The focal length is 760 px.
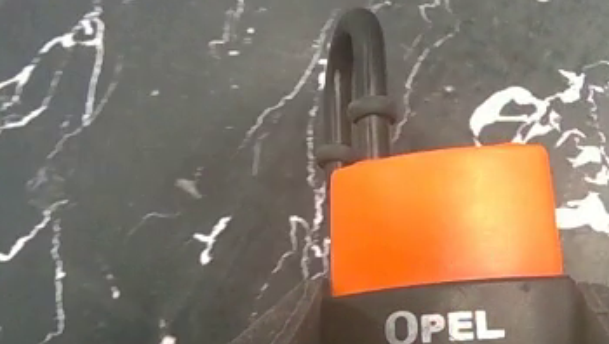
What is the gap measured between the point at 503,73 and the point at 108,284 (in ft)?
0.46

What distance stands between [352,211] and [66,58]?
0.576 feet

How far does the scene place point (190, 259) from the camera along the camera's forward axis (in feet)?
0.81

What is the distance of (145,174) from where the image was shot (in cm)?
25.9

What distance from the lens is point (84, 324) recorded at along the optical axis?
0.836 ft

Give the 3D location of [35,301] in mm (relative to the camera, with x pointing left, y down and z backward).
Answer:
(84, 42, -264)

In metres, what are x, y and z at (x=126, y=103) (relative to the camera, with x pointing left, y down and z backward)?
(0.057, -0.022, -0.268)

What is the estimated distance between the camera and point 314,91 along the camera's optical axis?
0.24 metres

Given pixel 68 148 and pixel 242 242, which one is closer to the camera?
pixel 242 242

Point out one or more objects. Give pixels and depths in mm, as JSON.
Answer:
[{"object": "padlock", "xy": [442, 214], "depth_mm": 127}]

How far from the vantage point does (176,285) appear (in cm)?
24.5

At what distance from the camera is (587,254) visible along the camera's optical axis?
0.649 feet

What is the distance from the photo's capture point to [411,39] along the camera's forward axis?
0.764 feet

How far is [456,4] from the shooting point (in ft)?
0.75

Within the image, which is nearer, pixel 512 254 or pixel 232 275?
pixel 512 254

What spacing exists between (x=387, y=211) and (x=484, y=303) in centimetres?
2.3
